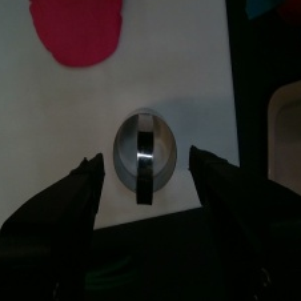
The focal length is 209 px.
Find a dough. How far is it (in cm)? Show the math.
Pixel: (80, 15)
Edges: (32, 17), (121, 17)
Size in the image = 121 - 32 = 89 px
Physical size ≈ 8.6 cm
Depth = focal length · physical size / size in the image = 209 · 8.6 / 89 = 20.2 cm
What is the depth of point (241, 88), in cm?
20.1
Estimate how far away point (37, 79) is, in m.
0.207
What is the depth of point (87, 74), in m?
0.204
